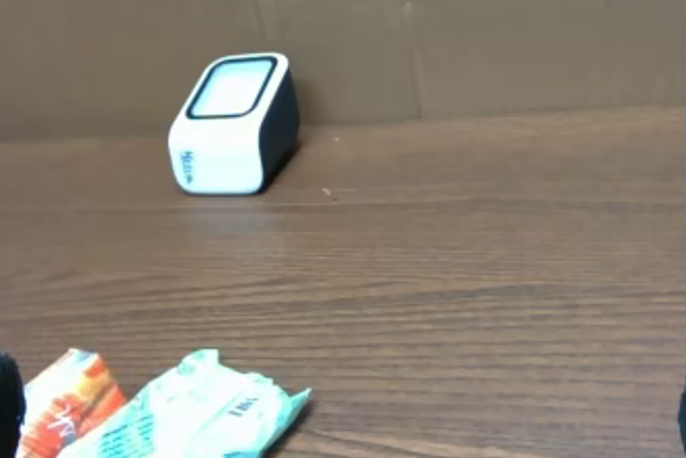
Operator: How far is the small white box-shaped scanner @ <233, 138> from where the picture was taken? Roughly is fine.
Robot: Roughly 22 in.
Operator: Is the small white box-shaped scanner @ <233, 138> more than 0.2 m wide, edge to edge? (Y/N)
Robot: N.
